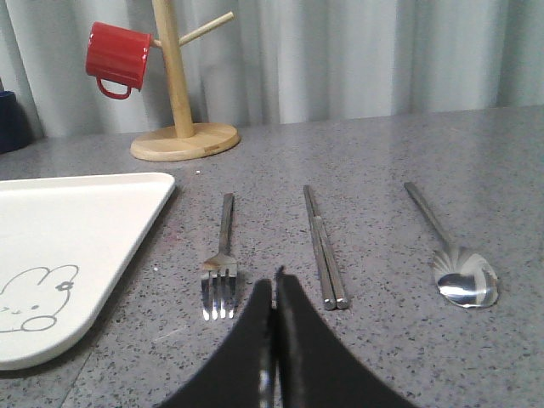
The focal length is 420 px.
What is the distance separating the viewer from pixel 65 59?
642 mm

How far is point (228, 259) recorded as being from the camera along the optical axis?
0.937ft

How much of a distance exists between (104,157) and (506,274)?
487 millimetres

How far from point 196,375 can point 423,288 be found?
0.734ft

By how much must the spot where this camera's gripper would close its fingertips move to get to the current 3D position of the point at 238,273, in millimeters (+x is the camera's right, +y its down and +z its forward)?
(-25, 24, 178)

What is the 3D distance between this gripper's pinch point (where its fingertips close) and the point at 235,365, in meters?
0.044

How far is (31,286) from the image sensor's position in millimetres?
295

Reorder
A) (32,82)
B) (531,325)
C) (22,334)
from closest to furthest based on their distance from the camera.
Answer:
(531,325)
(22,334)
(32,82)

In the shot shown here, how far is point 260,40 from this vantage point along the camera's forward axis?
623 mm

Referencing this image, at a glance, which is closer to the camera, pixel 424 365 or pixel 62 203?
pixel 424 365

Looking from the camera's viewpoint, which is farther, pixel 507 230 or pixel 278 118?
pixel 278 118

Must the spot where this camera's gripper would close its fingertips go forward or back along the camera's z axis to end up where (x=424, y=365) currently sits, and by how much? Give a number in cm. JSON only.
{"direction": "forward", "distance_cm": 9.2}

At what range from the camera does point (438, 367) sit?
0.207 meters

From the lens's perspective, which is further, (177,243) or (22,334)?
(177,243)

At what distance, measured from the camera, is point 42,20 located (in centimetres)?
61.4

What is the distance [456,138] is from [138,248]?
41.1cm

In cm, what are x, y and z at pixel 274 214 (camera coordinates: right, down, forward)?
(0.5, 1.8, 37.3)

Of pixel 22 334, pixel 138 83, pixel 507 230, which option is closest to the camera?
pixel 22 334

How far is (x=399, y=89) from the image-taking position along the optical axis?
0.636 metres

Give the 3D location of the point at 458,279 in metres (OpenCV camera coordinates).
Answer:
(0.118, 0.053, 0.262)

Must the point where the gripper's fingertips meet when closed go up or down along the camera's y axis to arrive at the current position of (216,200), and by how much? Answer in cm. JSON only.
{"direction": "up", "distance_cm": 2.6}

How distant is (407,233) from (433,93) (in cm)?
39.2

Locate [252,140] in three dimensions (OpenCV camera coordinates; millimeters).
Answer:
(-25, -76, 594)

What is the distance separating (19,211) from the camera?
418 millimetres

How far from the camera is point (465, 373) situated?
0.203 meters

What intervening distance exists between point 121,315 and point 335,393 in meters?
0.227

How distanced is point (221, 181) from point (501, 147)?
32.5 centimetres
